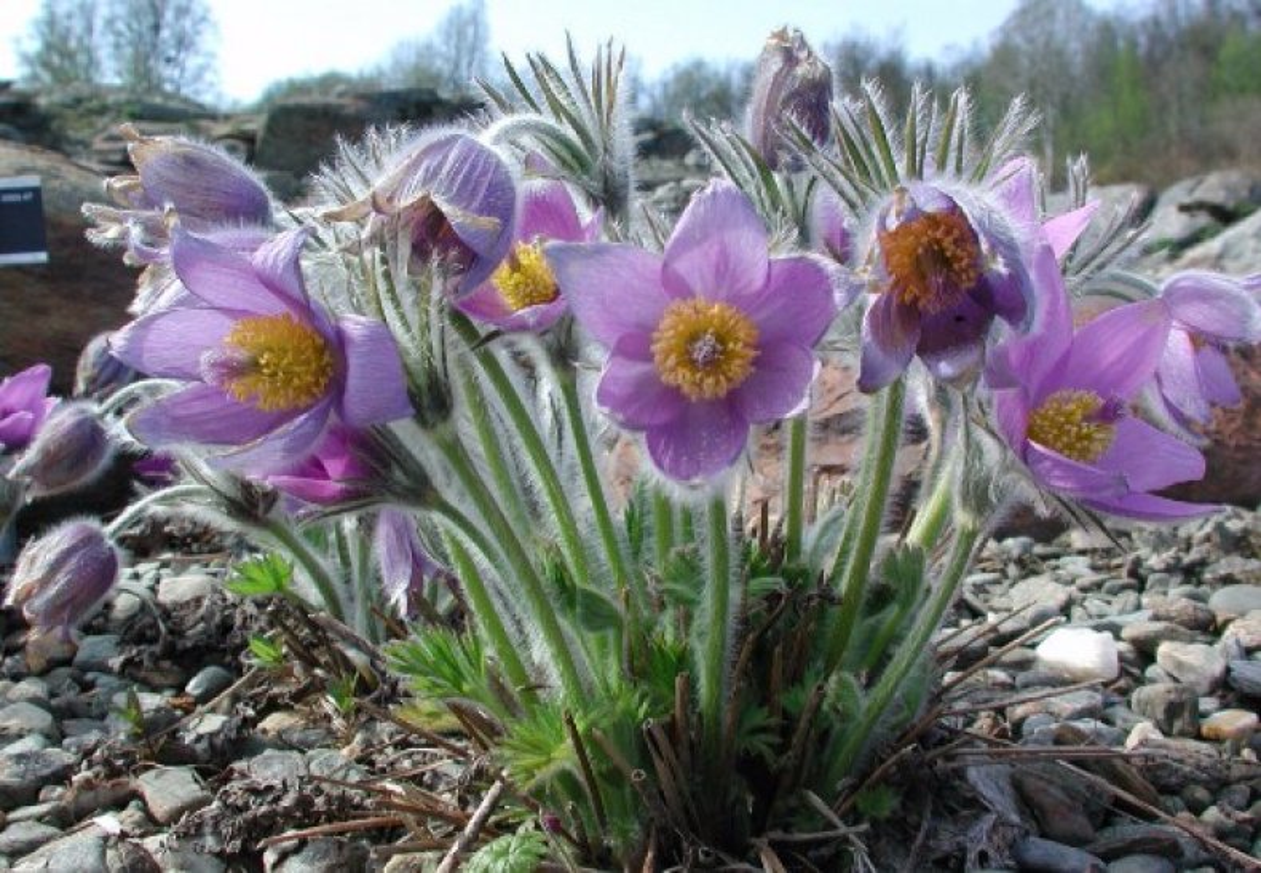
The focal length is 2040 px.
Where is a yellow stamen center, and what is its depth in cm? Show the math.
Pixel: (278, 363)
Endpoints: (225, 345), (331, 375)
Span in pixels = sqrt((331 - 225)^2 + (375 - 345)^2) = 110 px
Physical span ≈ 2.2 cm
Distance from the camera = focal length * physical span / span in pixels = 2040 * 2.2 / 110 = 40.8 cm
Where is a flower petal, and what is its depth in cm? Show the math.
Pixel: (201, 418)
Endpoints: (128, 420), (289, 415)
Span in pixels = sqrt((289 - 128)^2 + (420 - 415)^2) = 161 px
Physical span ≈ 3.3 cm
Distance from the camera = focal length * physical span / span in pixels = 2040 * 3.3 / 161 = 41.8 cm
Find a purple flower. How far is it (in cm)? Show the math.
Pixel: (698, 329)
Endpoints: (679, 221), (736, 457)
Span in pixels = sqrt((736 - 679)^2 + (457 - 221)^2) = 243 px
Physical span ≈ 4.9 cm
Distance from the camera = focal length * physical span / span in pixels = 2040 * 4.9 / 243 = 41.1 cm
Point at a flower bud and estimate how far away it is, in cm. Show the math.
Pixel: (787, 94)
Endpoints: (774, 168), (798, 31)
Span in pixels = sqrt((798 - 774)^2 + (168 - 31)^2) = 139 px
Physical span ≈ 3.4 cm
Distance from the camera = focal length * physical span / span in pixels = 2040 * 3.4 / 139 = 49.9 cm
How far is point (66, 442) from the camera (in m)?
0.641
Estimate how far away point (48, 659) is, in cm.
66.6
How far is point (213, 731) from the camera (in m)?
0.577
